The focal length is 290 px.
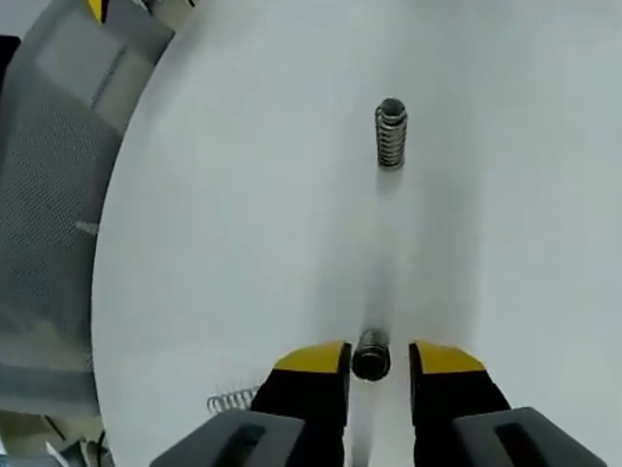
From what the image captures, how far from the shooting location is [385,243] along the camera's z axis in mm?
166

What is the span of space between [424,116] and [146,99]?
0.868 ft

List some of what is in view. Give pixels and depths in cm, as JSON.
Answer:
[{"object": "held pin", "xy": [371, 362], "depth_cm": 10.4}, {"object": "spring-covered pin", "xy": [393, 134], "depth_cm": 13.1}, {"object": "loose spring", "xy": [235, 402], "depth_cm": 17.0}]

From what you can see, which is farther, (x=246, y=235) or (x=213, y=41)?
(x=213, y=41)

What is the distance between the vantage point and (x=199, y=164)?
20.8 cm

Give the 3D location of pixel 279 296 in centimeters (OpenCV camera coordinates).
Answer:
(-2.0, 3.8, 17.5)

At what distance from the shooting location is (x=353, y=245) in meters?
0.170

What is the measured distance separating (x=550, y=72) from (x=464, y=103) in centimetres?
10.0

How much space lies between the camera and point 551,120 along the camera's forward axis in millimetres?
151

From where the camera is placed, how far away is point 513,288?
0.142m

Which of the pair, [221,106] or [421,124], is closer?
[421,124]

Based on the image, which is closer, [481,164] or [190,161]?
[481,164]

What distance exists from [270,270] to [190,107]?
15.8 centimetres

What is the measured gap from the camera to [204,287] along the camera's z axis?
18.8 centimetres

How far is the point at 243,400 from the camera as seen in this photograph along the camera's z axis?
168 millimetres

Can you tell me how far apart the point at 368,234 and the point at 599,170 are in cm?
18.5

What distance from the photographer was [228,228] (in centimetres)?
19.2

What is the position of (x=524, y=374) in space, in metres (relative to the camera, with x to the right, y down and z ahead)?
(0.124, 0.091, 0.130)
